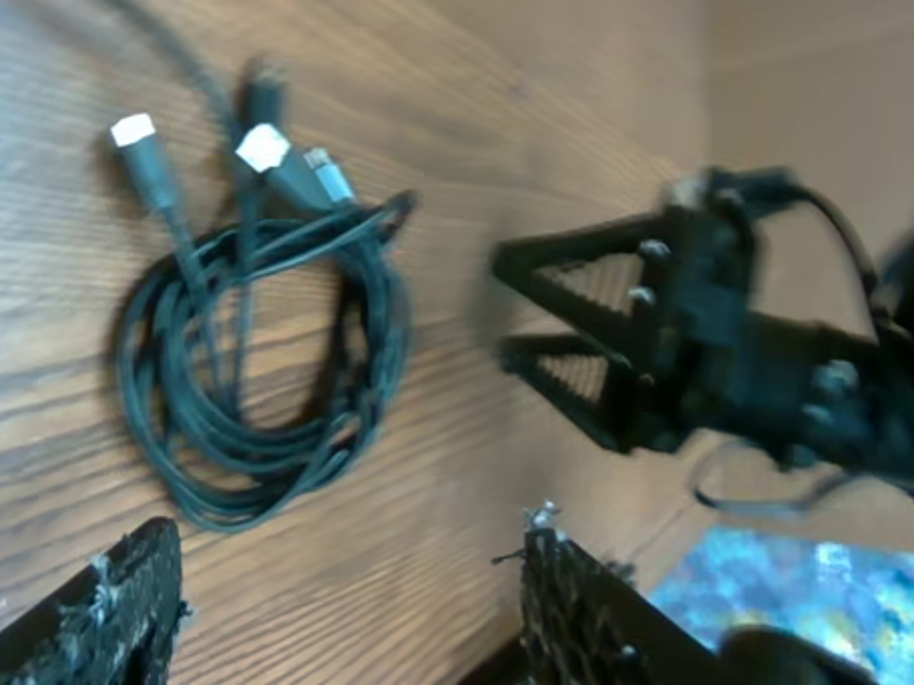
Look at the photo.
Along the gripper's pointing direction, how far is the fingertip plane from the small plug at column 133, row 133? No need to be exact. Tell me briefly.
Something like 14 centimeters.

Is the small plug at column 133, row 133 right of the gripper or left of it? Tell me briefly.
Left, I think.

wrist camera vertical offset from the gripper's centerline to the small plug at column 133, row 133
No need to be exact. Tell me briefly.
I'd say 4 centimeters up.

